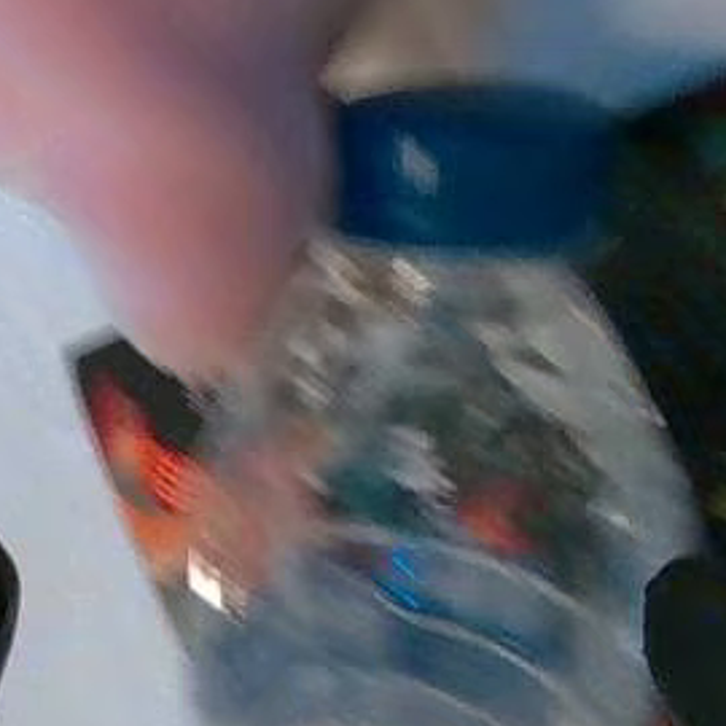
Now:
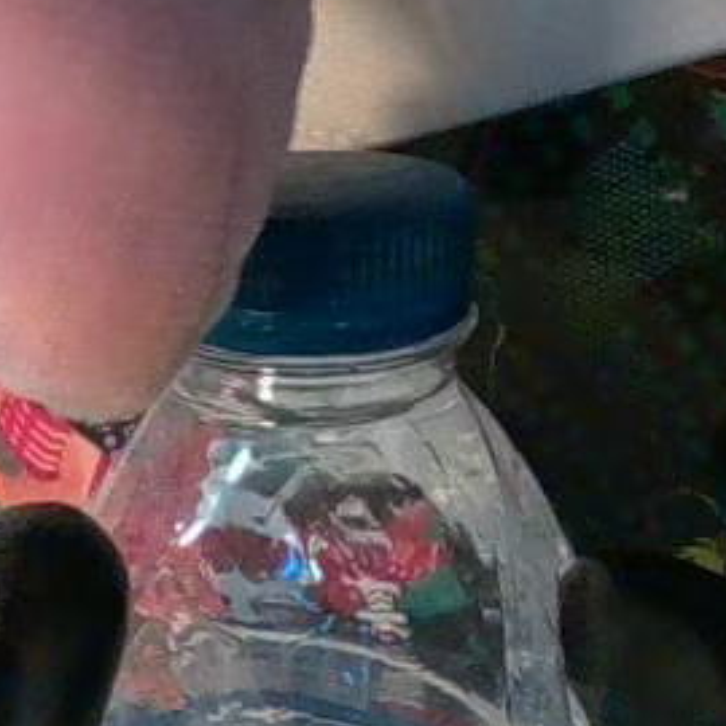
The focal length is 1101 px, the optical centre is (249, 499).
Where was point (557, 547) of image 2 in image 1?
moved
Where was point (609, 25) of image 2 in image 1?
[601, 75]
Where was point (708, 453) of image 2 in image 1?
out of view
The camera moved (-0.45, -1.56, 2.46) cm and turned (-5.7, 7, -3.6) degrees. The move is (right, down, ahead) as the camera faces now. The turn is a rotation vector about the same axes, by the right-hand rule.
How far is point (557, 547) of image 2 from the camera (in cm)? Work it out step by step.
Match in image 1: it moved, so can't triangulate
Depth by eye ≈ 11.7 cm
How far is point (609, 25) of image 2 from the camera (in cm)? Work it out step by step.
Match in image 1: (601, 75)
Lens distortion: small
With the camera's turn undone = (601, 75) rotated by (5.7, -7, 3.6) degrees = (499, -20)
Shift in x = 499 − 609 = -110 px
Pixels from centre = 499 − 249 = 250 px
Depth = (focal length × move right − pixels from centre × move ahead) / shift = (1101 × (-0.45) − 250 × 2.46) / (-110) = (-495.45 − 615) / (-110) = -1110.45 / (-110) = 10.1 cm
